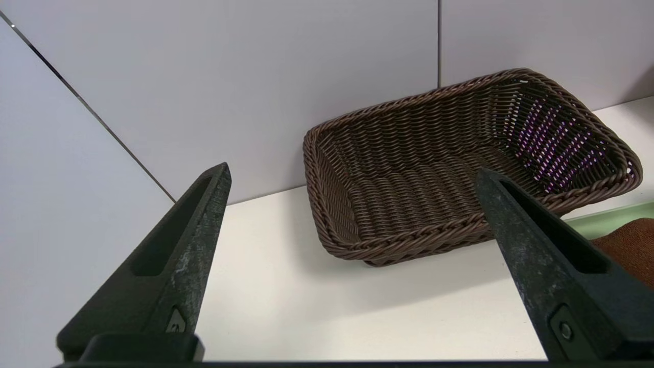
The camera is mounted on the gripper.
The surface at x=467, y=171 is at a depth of 43.4 centimetres.
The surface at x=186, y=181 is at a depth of 47.3 centimetres.
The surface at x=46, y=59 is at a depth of 33.2 centimetres.
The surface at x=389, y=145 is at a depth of 44.0 centimetres.
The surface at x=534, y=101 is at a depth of 38.9 centimetres.
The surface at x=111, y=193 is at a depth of 37.7 centimetres.
